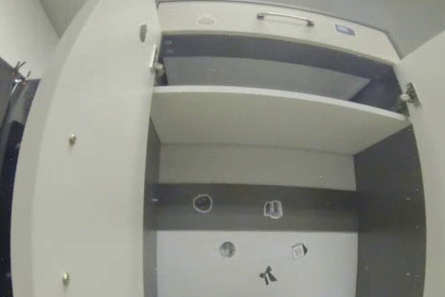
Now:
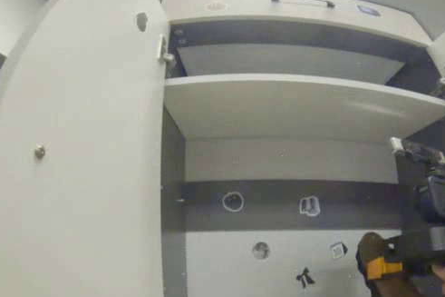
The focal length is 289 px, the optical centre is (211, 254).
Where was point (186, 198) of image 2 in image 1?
[159, 198]
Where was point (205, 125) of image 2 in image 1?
[180, 132]
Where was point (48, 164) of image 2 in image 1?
[75, 153]
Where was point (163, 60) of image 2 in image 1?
[154, 69]
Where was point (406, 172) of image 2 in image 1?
[363, 180]
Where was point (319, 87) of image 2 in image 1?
[288, 102]
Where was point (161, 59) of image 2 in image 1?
[153, 68]
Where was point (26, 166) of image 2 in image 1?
[63, 151]
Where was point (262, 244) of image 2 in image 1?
[228, 244]
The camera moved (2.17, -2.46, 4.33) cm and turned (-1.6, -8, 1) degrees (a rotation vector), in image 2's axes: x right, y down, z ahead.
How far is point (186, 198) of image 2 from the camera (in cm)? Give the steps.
In image 1: (159, 198)
Lens distortion: too large to triangulate
Depth by eye ≈ 59.0 cm
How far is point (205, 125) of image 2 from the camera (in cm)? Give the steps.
In image 1: (180, 132)
Lens distortion: too large to triangulate
Depth by eye ≈ 51.0 cm
